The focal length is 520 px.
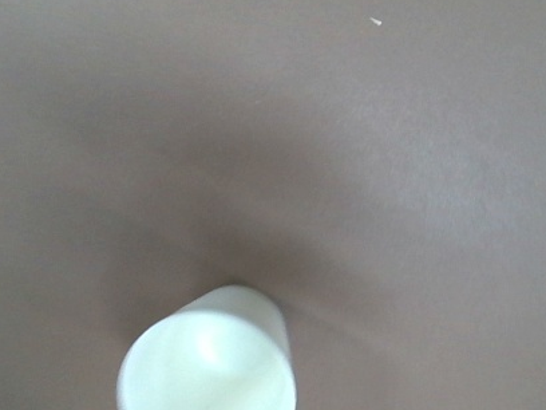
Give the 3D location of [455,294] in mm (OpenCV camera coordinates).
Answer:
(99, 48, 276)

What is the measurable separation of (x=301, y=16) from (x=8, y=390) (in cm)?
27.5

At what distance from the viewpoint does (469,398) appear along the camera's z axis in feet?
0.921

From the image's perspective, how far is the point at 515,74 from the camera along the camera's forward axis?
0.263 meters

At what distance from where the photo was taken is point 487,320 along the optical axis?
276mm

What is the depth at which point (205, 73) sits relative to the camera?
278mm

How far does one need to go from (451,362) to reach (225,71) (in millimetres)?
200

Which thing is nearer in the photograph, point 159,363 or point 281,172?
point 159,363

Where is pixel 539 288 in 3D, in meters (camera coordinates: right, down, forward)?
(0.143, 0.045, 0.271)

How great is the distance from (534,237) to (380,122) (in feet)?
0.333

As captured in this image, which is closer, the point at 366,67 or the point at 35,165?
the point at 366,67

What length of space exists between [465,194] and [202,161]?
140mm

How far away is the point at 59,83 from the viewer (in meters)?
0.286

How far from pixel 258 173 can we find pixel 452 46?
0.386ft

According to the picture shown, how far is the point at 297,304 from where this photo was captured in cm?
28.5

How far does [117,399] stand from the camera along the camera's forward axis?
0.990ft

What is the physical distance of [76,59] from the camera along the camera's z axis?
0.284 metres

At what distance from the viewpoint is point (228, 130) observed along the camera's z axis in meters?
0.279

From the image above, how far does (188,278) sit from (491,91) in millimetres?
188

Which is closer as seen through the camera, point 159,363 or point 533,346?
point 159,363

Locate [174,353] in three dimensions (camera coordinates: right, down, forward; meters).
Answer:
(-0.054, 0.081, 0.278)
